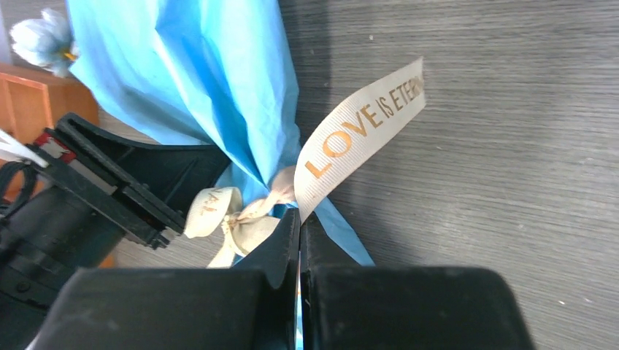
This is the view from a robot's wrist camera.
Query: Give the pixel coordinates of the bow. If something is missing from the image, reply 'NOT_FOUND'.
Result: column 234, row 219
